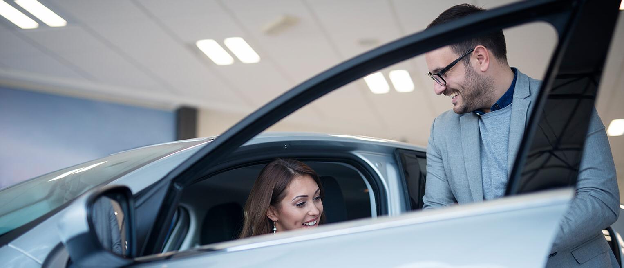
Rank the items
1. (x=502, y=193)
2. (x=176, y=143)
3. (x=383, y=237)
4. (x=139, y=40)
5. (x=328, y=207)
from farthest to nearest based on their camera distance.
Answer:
(x=139, y=40) → (x=328, y=207) → (x=176, y=143) → (x=502, y=193) → (x=383, y=237)

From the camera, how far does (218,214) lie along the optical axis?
244 centimetres

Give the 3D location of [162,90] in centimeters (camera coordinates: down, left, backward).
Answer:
(-71, 241, -778)

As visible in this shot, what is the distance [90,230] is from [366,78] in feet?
20.3

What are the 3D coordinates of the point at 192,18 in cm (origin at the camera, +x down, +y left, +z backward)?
(-120, 124, -500)

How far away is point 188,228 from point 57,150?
5388 millimetres

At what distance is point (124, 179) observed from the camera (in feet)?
3.65

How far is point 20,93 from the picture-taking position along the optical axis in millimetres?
6947

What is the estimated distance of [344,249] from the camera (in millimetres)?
719

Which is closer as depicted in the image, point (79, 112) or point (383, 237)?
point (383, 237)

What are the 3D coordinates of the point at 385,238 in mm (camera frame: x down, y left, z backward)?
(151, -107, -702)

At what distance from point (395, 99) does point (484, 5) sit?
12.1ft

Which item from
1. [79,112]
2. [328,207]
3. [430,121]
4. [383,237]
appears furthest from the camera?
[430,121]

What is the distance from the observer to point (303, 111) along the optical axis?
9092mm

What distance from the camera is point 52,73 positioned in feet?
22.8

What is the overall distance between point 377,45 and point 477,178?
4.13 meters

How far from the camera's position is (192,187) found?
2.22m

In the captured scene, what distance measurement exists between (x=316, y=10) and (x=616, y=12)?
411 centimetres

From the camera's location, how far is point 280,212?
2.15 meters

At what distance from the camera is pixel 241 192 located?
2294 millimetres

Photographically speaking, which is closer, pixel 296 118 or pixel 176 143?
pixel 176 143

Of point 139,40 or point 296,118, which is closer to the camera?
point 139,40

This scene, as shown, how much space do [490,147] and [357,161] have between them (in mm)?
601
